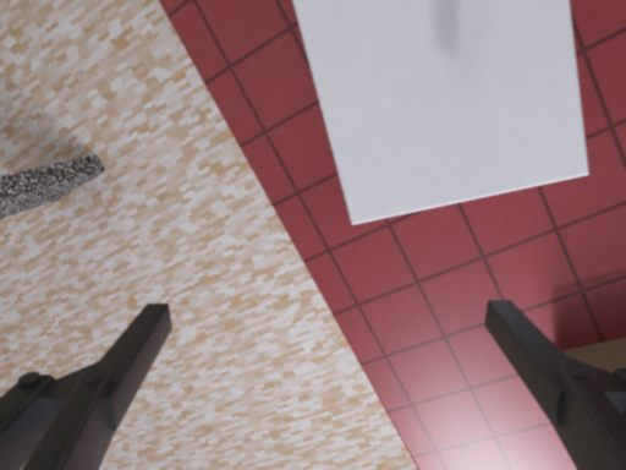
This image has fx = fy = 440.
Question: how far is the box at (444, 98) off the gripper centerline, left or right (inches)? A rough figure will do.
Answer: Approximately 2 inches right.

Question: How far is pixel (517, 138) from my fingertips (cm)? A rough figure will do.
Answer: Looks like 10 centimetres.

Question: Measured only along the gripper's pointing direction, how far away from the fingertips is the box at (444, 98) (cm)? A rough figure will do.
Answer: 6 centimetres forward.

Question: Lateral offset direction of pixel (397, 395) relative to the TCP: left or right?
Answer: That's right.

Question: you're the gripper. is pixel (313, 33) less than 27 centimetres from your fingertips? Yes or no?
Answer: Yes

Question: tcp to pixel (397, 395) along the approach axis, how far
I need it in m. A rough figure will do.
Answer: Pixel (397, 395) is 0.11 metres ahead.

